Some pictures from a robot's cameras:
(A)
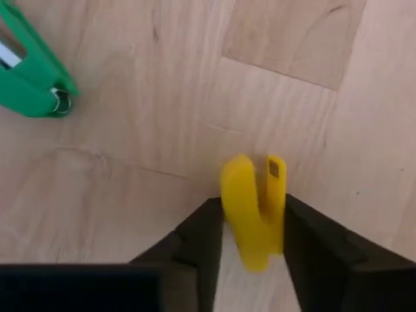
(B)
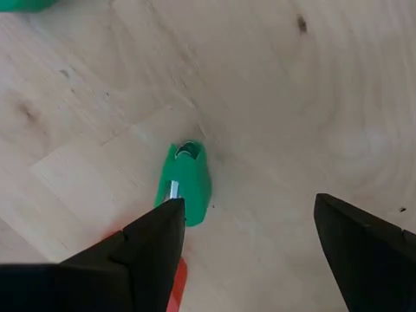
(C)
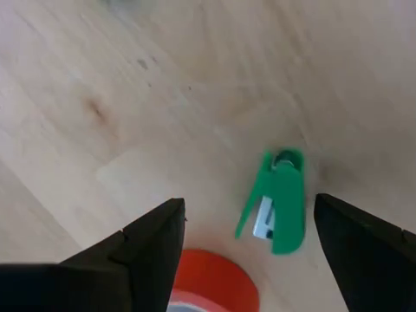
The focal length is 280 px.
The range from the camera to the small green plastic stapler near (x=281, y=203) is 10.3 cm.
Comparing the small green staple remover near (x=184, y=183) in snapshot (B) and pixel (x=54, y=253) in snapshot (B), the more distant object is pixel (x=54, y=253) in snapshot (B).
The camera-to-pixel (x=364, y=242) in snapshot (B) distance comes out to 7.2 cm.
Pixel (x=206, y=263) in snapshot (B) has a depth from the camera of 17.2 cm.
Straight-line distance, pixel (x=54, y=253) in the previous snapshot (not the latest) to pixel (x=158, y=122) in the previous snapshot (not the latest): 12.6 cm.
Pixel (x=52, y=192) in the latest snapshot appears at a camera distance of 15.8 cm.
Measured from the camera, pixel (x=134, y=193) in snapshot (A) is 10.5 cm away.
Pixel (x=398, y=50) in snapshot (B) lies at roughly 10.3 cm from the camera.
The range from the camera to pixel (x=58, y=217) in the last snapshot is 16.7 cm.
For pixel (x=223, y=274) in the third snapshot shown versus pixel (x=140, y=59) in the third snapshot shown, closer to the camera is pixel (x=140, y=59) in the third snapshot shown.
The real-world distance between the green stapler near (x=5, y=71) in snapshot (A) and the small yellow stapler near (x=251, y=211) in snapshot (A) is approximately 8.3 cm.
